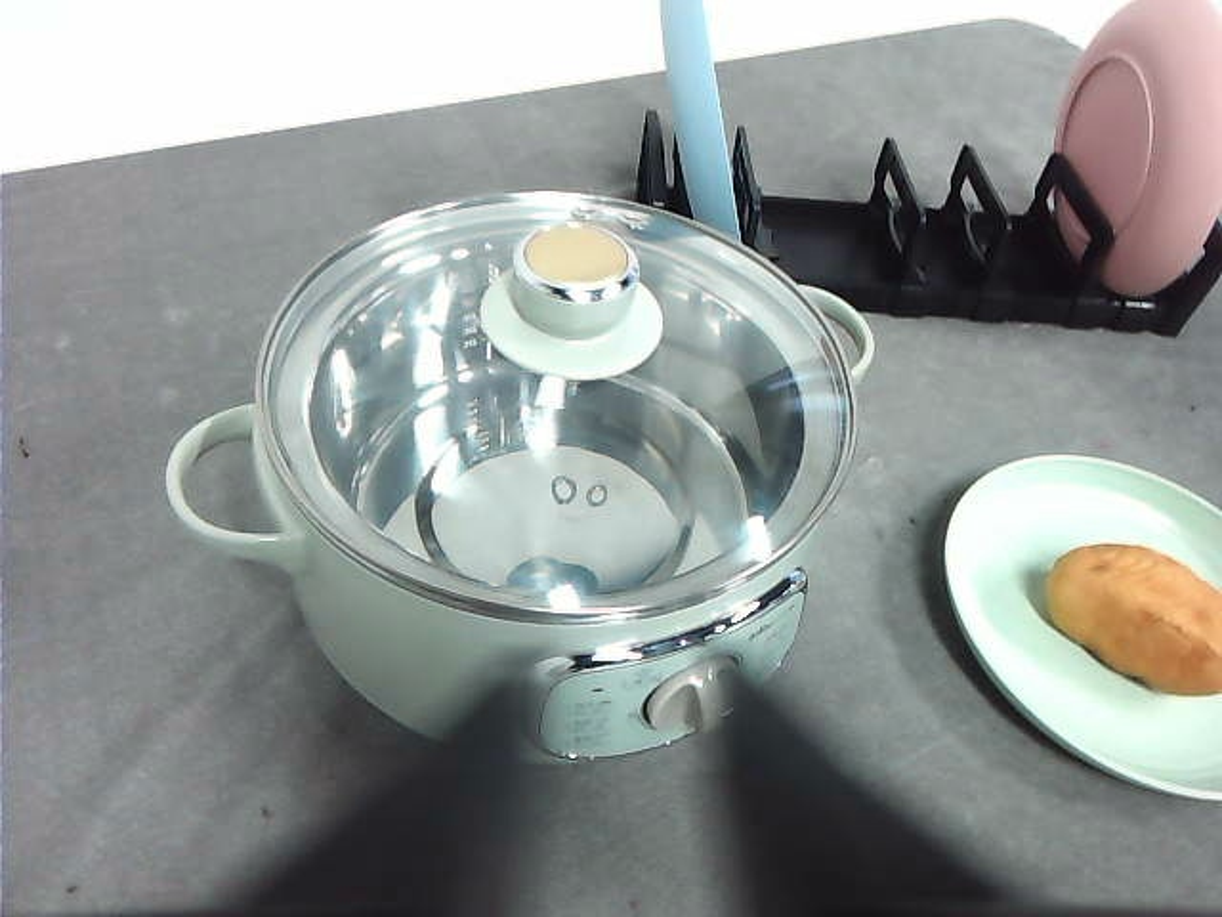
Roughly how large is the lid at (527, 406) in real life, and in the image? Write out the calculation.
Physical size ≈ 23.6 cm
Endpoints: (260, 406), (852, 406)
Size in pixels = 852 − 260 = 592 px
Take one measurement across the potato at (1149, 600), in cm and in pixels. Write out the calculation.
Physical size ≈ 6.1 cm
Endpoints: (1117, 669), (1169, 558)
Size in pixels = √((1169 − 1117)² + (669 − 558)²) = 123 px
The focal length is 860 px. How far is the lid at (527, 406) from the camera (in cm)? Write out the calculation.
Depth = focal length × physical size / size in pixels = 860 × 23.6 / 592 = 34.3 cm
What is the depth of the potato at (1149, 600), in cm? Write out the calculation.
Depth = focal length × physical size / size in pixels = 860 × 6.1 / 123 = 42.7 cm
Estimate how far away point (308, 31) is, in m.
0.66
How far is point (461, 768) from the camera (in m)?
0.09
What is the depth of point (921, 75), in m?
0.92
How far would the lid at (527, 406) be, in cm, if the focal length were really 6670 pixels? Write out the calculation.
Depth = focal length × physical size / size in pixels = 6670 × 23.6 / 592 = 265.9 cm
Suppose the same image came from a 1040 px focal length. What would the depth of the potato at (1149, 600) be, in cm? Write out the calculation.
Depth = focal length × physical size / size in pixels = 1040 × 6.1 / 123 = 51.6 cm
